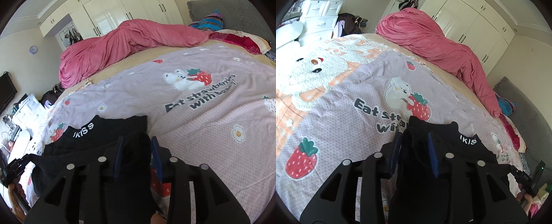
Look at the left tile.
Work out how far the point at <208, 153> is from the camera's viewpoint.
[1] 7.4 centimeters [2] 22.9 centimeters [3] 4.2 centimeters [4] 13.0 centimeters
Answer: 4
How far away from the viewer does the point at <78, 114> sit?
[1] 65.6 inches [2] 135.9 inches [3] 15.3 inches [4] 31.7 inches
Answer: 3
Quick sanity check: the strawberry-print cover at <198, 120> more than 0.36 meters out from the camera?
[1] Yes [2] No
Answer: 2
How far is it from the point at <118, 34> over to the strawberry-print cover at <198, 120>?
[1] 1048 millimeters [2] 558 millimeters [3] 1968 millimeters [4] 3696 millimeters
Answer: 1
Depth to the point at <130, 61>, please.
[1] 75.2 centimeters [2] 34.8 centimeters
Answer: 1
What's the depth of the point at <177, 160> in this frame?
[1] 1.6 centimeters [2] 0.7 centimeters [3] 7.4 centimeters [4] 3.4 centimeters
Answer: 3
